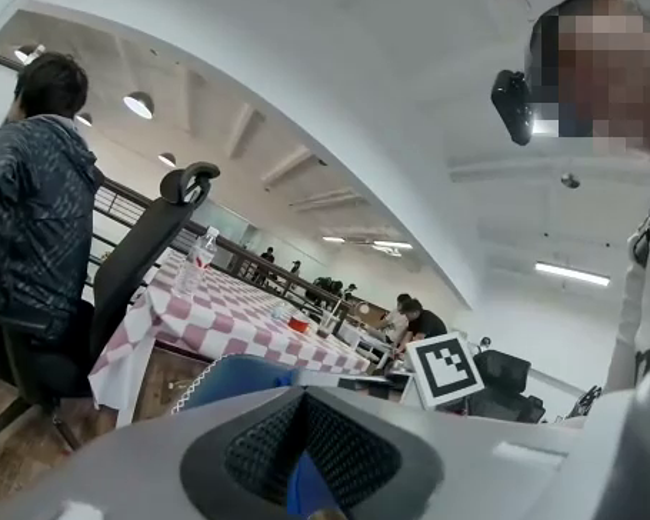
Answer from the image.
> Find the distance between the surface at (142, 246) and the camera.
About 0.46 m
> Find the distance between the surface at (442, 222) and the camera.
About 3.02 m
> Find the distance between the surface at (310, 92) and the camera.
About 1.74 m
> Find the distance between the surface at (205, 396) and the camera.
About 0.22 m
> Find the distance between the surface at (423, 290) and the camera.
About 4.87 m
> Find the distance between the surface at (453, 322) and the camera.
About 4.22 m
> quick q: the surface at (403, 140) under 5 m from the cam?
Yes
